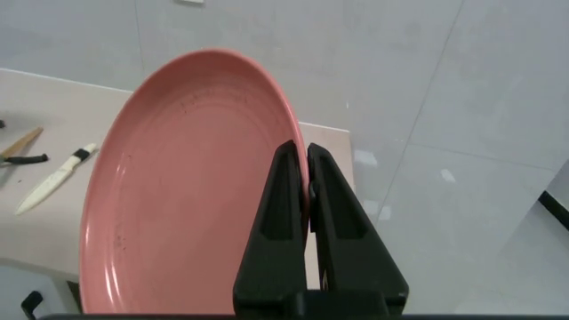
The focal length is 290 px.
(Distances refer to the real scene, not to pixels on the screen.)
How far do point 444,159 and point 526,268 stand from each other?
3.590 feet

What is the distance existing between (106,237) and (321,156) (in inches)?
5.90

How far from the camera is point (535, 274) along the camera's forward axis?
1.374 metres

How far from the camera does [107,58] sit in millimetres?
842

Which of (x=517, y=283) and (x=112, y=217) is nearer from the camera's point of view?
(x=112, y=217)

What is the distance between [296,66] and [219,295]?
687mm

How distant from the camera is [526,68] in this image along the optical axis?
2.132 ft

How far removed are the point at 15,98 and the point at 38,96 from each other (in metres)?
0.047

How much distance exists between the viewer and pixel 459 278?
106.4 cm

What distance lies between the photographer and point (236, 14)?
0.706m

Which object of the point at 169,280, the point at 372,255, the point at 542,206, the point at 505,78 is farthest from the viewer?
the point at 542,206

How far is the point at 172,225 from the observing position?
0.169 m

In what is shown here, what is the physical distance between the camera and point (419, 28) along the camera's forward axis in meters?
0.649

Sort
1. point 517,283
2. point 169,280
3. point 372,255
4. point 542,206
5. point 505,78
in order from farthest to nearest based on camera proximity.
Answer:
point 542,206
point 517,283
point 505,78
point 169,280
point 372,255

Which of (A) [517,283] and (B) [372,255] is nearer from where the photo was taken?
(B) [372,255]

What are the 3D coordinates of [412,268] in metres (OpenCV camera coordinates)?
(0.496, 0.408, 1.079)

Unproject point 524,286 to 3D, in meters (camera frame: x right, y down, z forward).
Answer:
(1.135, 0.584, 1.317)

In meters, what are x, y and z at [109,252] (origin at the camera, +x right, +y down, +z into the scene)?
(-0.105, 0.057, 0.177)

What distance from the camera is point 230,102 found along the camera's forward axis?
0.156 meters

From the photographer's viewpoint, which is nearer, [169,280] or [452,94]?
[169,280]

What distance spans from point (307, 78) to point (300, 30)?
119 mm

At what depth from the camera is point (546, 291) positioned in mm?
1307

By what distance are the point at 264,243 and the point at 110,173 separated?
15.2 cm
